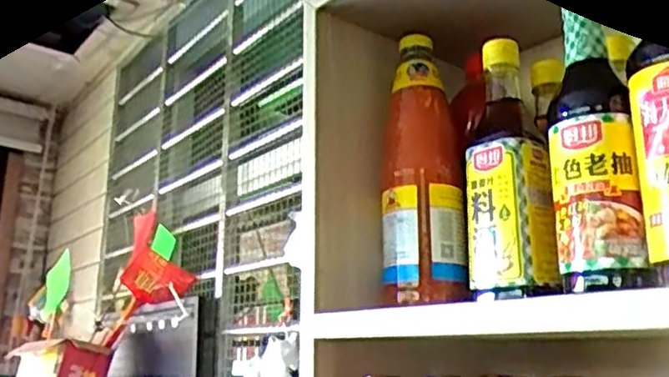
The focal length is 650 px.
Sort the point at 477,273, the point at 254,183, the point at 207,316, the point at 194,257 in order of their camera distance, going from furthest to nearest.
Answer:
the point at 254,183, the point at 194,257, the point at 207,316, the point at 477,273

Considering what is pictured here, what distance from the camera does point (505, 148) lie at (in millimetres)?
560

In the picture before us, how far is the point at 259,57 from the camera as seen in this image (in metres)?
1.996

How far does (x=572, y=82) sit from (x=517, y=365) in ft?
0.921

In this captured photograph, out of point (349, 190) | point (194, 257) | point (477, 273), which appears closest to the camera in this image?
point (477, 273)

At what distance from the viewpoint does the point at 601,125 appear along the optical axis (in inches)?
18.80

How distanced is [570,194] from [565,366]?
21.7 centimetres

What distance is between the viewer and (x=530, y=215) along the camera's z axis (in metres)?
0.536

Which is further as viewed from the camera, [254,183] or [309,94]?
[254,183]

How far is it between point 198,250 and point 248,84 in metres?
0.520

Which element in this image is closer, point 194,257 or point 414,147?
point 414,147

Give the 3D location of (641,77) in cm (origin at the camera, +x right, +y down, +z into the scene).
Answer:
(21.5, -7.7, 45.8)

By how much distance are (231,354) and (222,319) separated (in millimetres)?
101

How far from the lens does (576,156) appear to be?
0.479 metres

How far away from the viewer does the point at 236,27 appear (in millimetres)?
2004

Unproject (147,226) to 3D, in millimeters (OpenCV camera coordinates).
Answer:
(-626, 127, 2189)

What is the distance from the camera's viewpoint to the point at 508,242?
535mm

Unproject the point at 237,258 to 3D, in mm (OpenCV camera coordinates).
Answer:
(-224, 162, 1506)

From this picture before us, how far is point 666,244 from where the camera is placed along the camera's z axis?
0.421 metres

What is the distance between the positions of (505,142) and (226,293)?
37.63 inches

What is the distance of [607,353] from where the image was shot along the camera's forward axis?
58.4 cm

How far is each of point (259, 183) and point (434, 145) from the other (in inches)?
66.76

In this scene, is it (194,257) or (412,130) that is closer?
(412,130)
